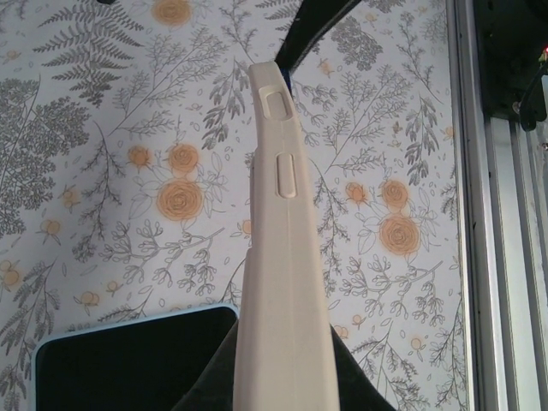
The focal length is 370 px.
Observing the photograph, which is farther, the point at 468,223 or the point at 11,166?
the point at 468,223

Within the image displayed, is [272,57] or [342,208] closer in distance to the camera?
[342,208]

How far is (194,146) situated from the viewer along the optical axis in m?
0.34

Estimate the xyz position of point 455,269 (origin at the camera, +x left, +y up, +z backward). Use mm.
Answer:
(-169, -59, -343)

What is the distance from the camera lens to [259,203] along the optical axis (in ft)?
0.27

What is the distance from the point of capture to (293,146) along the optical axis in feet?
0.32

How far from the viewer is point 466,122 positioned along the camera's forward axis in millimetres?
399

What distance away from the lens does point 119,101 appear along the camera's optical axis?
34.9cm

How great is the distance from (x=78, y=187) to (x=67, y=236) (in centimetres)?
4.4

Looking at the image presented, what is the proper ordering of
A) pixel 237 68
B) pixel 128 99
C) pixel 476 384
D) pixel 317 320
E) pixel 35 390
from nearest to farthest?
pixel 317 320, pixel 35 390, pixel 476 384, pixel 128 99, pixel 237 68

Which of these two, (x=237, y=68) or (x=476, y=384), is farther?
(x=237, y=68)

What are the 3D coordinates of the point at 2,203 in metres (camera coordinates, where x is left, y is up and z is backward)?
(0.225, 0.002, -0.304)

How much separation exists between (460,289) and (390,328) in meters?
0.08

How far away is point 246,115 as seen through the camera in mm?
363

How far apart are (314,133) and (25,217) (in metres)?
0.27

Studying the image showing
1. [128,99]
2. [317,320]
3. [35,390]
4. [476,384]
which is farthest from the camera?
[128,99]

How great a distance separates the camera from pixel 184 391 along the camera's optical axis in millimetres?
269

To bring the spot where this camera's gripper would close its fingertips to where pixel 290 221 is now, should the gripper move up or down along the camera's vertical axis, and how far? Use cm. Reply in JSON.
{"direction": "up", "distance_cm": 3.1}

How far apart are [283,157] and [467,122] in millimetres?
378

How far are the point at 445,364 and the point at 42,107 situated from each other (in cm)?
42.3

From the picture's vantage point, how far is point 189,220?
0.32 meters

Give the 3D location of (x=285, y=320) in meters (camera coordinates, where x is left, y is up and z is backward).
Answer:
(-0.002, -0.019, -0.060)

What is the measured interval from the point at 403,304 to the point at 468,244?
9.2 cm

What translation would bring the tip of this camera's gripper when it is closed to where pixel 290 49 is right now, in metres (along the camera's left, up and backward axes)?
(-0.005, 0.099, -0.058)

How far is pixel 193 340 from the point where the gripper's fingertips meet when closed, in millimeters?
208

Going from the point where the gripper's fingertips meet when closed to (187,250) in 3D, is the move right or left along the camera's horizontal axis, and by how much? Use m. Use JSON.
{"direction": "left", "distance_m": 0.075}

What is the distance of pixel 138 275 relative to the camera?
30.1 centimetres
